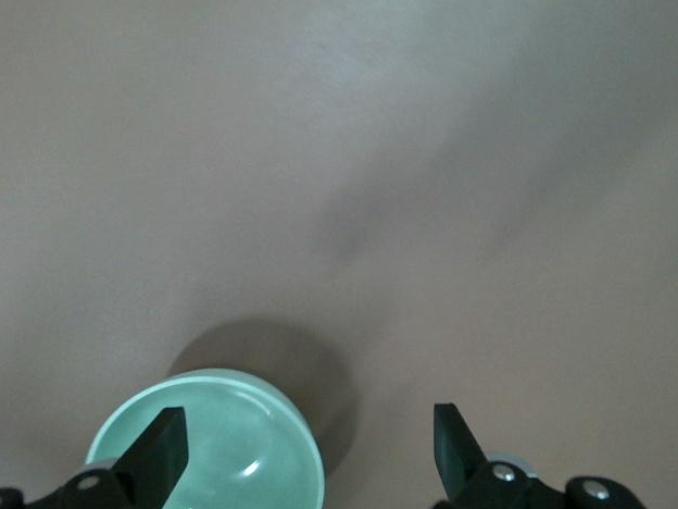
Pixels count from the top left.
Report the depth difference of the green bowl at <230, 473> with respect to the spot at <442, 460>. [inches]
5.3
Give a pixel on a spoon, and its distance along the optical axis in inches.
can't see any spoon
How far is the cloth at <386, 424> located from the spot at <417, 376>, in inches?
not in view
